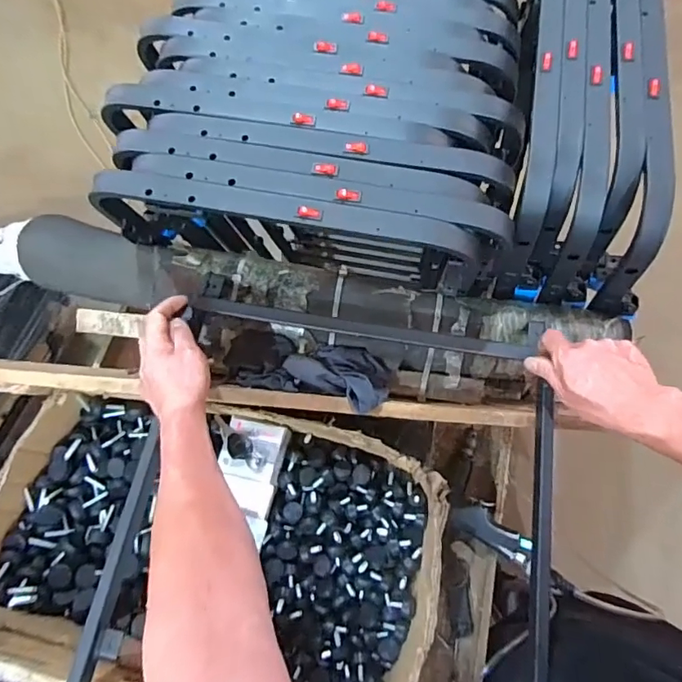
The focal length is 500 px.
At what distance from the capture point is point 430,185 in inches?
21.94

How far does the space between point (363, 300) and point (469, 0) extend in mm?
453

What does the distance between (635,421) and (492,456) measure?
40.0 cm

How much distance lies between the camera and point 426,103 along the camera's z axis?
1.964ft

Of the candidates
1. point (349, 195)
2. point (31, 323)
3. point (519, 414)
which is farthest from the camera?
point (31, 323)

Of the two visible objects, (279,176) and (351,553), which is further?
(351,553)

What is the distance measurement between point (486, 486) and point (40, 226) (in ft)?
2.727

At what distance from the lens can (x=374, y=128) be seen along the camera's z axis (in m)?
0.588

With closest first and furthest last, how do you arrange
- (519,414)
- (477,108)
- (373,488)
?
(477,108) → (519,414) → (373,488)

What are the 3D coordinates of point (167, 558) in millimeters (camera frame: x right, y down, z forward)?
(-151, 189, 463)

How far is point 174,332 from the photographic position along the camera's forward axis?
0.622 m

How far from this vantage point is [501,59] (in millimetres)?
647

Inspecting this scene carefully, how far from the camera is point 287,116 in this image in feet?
1.951

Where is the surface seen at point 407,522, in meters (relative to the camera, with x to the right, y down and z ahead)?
(0.098, 0.260, 0.741)

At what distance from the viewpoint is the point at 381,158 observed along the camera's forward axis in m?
0.567

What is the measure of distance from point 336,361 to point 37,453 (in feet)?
1.480

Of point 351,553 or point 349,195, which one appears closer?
point 349,195

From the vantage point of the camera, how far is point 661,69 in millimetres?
583

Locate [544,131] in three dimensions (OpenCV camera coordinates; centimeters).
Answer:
(23.9, -24.6, 56.0)

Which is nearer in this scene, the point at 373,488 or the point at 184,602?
the point at 184,602

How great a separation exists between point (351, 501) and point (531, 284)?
1.350 ft

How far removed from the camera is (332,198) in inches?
21.65

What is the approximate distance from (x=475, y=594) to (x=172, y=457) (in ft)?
1.744
